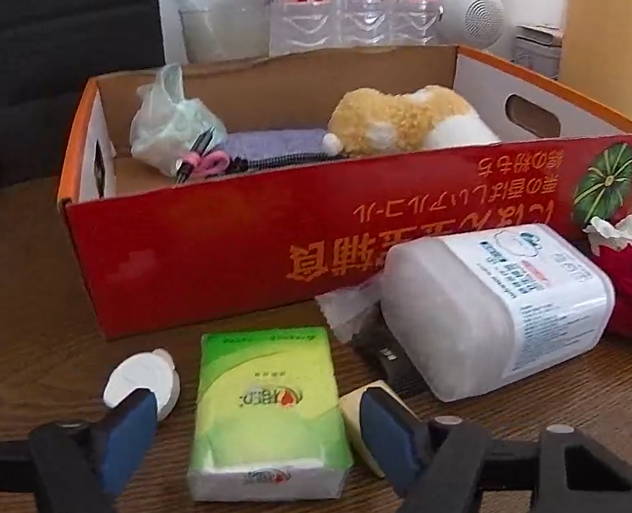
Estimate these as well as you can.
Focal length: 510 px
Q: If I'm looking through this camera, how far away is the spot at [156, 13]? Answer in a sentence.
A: The spot at [156, 13] has a depth from the camera of 0.347 m.
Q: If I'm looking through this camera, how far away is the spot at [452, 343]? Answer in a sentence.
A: The spot at [452, 343] has a depth from the camera of 0.175 m.
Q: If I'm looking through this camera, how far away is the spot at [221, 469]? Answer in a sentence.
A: The spot at [221, 469] has a depth from the camera of 0.138 m.
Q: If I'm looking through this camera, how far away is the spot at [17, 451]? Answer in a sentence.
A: The spot at [17, 451] has a depth from the camera of 0.081 m.
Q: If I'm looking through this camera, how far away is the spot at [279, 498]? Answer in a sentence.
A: The spot at [279, 498] has a depth from the camera of 0.145 m.
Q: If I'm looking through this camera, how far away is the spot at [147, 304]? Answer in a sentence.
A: The spot at [147, 304] has a depth from the camera of 0.209 m.
